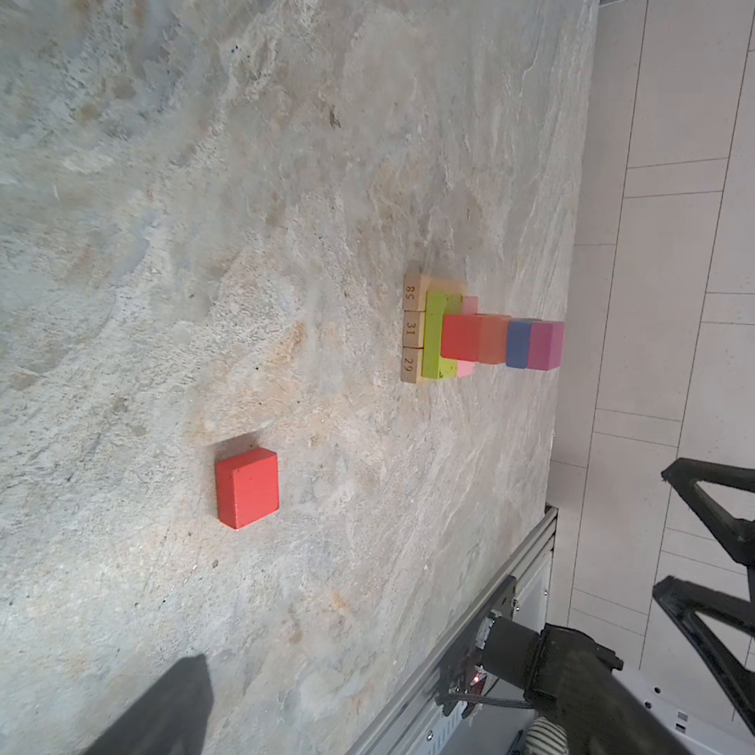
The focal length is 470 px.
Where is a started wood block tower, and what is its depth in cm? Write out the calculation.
Pixel: (449, 337)
Edge pixels: (403, 327), (563, 332)
Size in pixels = √((563 - 403)² + (332 - 327)²) = 160 px
Physical size ≈ 11.4 cm
Distance = focal length · physical size / size in pixels = 470 · 11.4 / 160 = 33.5 cm
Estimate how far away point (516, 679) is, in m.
0.54
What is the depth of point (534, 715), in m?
0.83
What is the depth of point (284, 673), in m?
0.31
